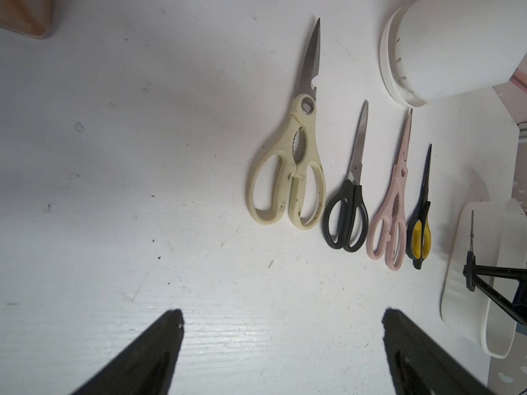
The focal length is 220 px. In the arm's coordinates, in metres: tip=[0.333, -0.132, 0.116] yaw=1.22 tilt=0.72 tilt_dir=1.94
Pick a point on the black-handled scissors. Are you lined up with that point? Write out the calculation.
Black-handled scissors: at (350, 194)
Spot straight below the gripper: (215, 257)
Gap right in the picture ~ 0.148 m
Gap up in the picture ~ 0.047 m
Picture right, in the arm's axes = (cos(yaw), sin(yaw)) = (cos(1.22), sin(1.22)) = (0.344, 0.939)
Picture up, in the arm's axes = (-sin(yaw), cos(yaw)) = (-0.939, 0.344)
Move = gap right * picture right + gap up * picture up = 0.148 * (0.344, 0.939) + 0.047 * (-0.939, 0.344) = (0.007, 0.155) m
Target = tip + move = (0.333, -0.132) + (0.007, 0.155) = (0.340, 0.023) m
Distance to move = sqrt(0.007**2 + 0.155**2) = 0.155 m
Lined up (within 0.02 m)? 0.155 >= 0.02, so no
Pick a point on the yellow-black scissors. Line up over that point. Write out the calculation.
Yellow-black scissors: at (418, 231)
Spot straight below the gripper: (215, 257)
Gap right in the picture ~ 0.291 m
Gap up in the picture ~ -0.006 m (measured parallel to the ground, though from here the point appears above the landing spot)
Picture right, in the arm's axes = (cos(yaw), sin(yaw)) = (cos(1.22), sin(1.22)) = (0.344, 0.939)
Picture up, in the arm's axes = (-sin(yaw), cos(yaw)) = (-0.939, 0.344)
Move = gap right * picture right + gap up * picture up = 0.291 * (0.344, 0.939) + (-0.006) * (-0.939, 0.344) = (0.106, 0.271) m
Target = tip + move = (0.333, -0.132) + (0.106, 0.271) = (0.439, 0.139) m
Distance to move = sqrt(0.106**2 + 0.271**2) = 0.291 m
Already lined up (within 0.02 m)? 0.291 >= 0.02, so no
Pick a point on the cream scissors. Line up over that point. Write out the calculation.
Cream scissors: at (301, 118)
Spot straight below the gripper: (215, 257)
Gap right in the picture ~ 0.077 m
Gap up in the picture ~ 0.115 m
Picture right, in the arm's axes = (cos(yaw), sin(yaw)) = (cos(1.22), sin(1.22)) = (0.344, 0.939)
Picture up, in the arm's axes = (-sin(yaw), cos(yaw)) = (-0.939, 0.344)
Move = gap right * picture right + gap up * picture up = 0.077 * (0.344, 0.939) + 0.115 * (-0.939, 0.344) = (-0.081, 0.112) m
Target = tip + move = (0.333, -0.132) + (-0.081, 0.112) = (0.252, -0.020) m
Distance to move = sqrt((-0.081)**2 + 0.112**2) = 0.138 m
Already lined up (within 0.02 m)? 0.138 >= 0.02, so no
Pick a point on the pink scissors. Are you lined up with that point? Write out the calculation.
Pink scissors: at (389, 216)
Spot straight below the gripper: (215, 257)
Gap right in the picture ~ 0.224 m
Gap up in the picture ~ 0.018 m
Picture right, in the arm's axes = (cos(yaw), sin(yaw)) = (cos(1.22), sin(1.22)) = (0.344, 0.939)
Picture up, in the arm's axes = (-sin(yaw), cos(yaw)) = (-0.939, 0.344)
Move = gap right * picture right + gap up * picture up = 0.224 * (0.344, 0.939) + 0.018 * (-0.939, 0.344) = (0.060, 0.217) m
Target = tip + move = (0.333, -0.132) + (0.060, 0.217) = (0.393, 0.085) m
Distance to move = sqrt(0.060**2 + 0.217**2) = 0.225 m
Lined up (within 0.02 m)? 0.225 >= 0.02, so no
